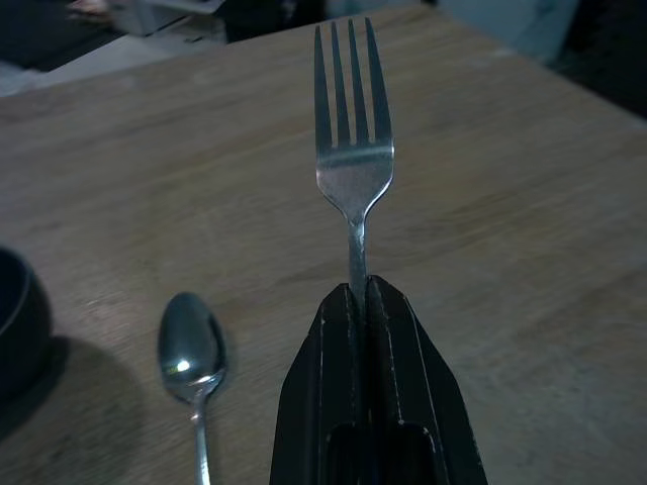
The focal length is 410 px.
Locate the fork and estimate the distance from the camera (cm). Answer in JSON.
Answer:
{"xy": [351, 153], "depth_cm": 13.0}

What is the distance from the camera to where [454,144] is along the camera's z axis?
376mm

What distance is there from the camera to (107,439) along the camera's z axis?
0.225m

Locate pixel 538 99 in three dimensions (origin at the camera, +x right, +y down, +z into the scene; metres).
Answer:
(0.209, -0.148, 0.420)

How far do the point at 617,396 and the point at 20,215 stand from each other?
442mm

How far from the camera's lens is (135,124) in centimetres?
42.2

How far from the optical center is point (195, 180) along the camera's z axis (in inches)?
14.26

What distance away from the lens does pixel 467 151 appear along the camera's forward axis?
0.370m

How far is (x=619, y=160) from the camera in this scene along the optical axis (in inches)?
13.95

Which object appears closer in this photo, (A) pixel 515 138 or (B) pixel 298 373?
(B) pixel 298 373

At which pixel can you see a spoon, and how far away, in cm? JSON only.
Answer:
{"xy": [189, 349], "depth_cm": 23.5}

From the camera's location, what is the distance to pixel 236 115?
16.76 inches

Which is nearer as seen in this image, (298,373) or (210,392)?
(298,373)

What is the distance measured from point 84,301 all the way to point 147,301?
0.044 metres

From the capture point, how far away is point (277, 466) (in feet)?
0.209

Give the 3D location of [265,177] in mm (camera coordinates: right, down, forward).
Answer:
(-57, -59, 360)

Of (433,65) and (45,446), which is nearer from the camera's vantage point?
(45,446)

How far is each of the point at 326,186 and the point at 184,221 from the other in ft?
0.764

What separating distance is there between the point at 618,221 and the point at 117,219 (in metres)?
0.386
